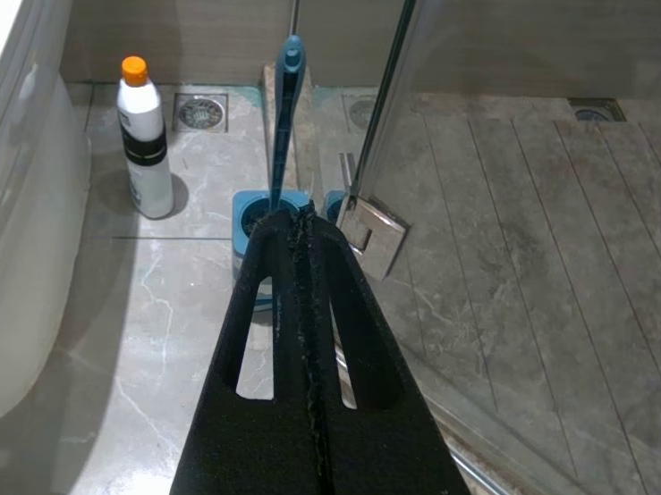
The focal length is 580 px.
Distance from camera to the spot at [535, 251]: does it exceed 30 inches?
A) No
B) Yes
A) No
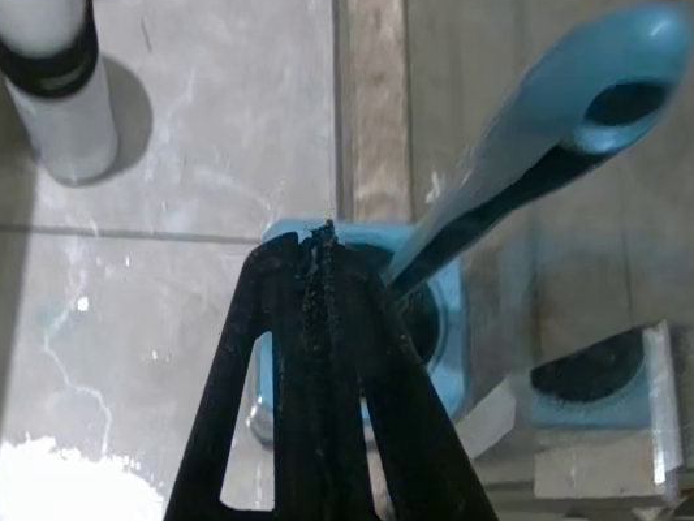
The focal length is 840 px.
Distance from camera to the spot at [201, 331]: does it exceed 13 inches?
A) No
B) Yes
B) Yes
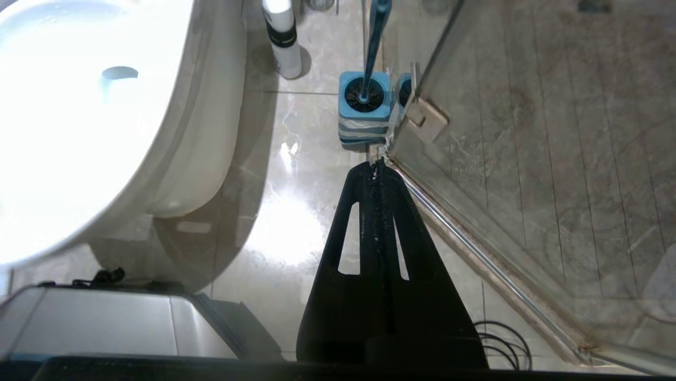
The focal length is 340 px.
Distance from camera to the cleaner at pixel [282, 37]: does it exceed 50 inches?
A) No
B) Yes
A) No
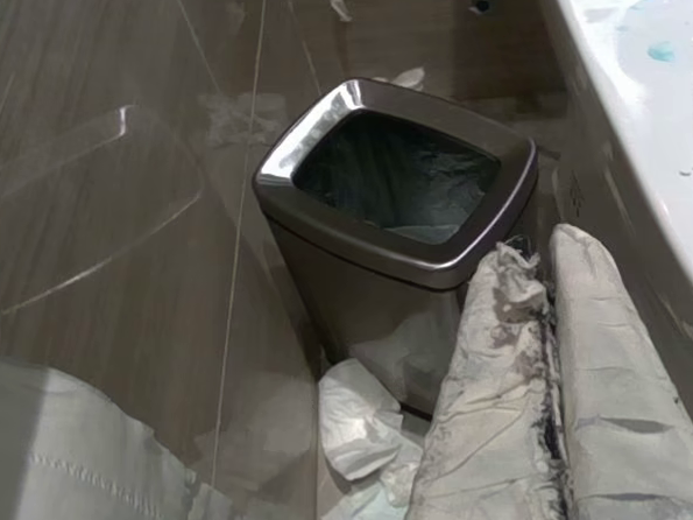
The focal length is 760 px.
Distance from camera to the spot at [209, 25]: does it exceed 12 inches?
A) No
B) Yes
B) Yes
